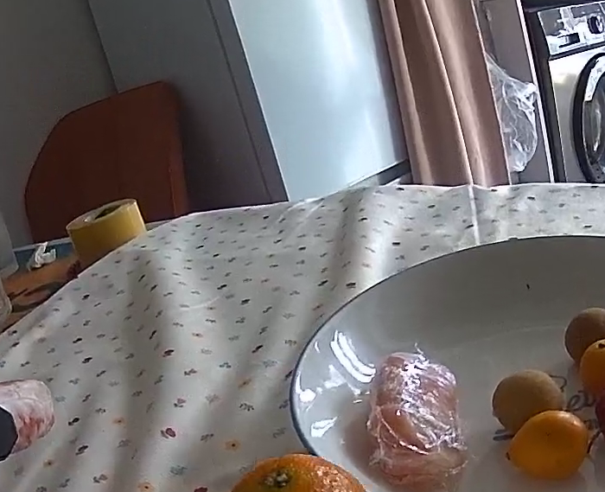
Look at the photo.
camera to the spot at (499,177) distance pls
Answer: 1.39 m
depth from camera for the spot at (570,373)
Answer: 0.26 m
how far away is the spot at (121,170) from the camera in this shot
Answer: 1.24 m
